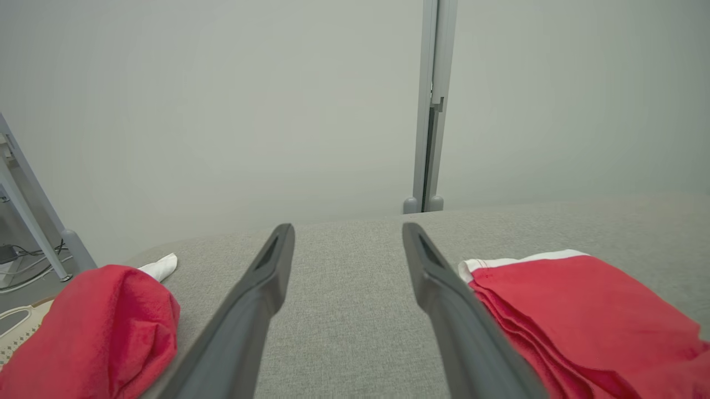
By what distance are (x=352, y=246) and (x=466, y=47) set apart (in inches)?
21.37

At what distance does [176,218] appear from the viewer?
2.425 feet

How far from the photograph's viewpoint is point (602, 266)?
0.771ft

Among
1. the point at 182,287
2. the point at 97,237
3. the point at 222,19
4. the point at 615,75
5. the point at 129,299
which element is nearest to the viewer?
the point at 129,299

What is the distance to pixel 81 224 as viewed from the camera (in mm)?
716

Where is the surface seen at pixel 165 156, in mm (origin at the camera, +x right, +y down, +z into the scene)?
(-465, -137, 655)

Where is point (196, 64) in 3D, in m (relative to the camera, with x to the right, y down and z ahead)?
(-0.340, -0.318, 0.569)

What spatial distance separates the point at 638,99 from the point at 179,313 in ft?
3.573

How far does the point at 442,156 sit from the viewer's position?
72.5 centimetres

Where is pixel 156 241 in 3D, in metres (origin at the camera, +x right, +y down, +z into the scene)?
(-0.571, 0.085, 0.767)

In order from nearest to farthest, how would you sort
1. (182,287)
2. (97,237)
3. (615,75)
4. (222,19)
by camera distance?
(182,287), (222,19), (615,75), (97,237)

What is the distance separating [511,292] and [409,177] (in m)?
0.563

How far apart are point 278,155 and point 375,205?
11.58 inches

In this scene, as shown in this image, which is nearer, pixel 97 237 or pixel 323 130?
pixel 323 130

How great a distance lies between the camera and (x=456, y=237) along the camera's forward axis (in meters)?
0.367

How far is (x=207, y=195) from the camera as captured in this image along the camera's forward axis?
71.6cm

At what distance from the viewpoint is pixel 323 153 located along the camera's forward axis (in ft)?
2.263

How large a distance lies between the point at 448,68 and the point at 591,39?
0.347 m

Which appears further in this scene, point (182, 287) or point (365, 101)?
point (365, 101)

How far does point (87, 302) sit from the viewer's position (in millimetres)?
193

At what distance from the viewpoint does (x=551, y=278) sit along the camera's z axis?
0.224m

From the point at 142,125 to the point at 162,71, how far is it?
0.448ft

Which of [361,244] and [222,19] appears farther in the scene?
[222,19]
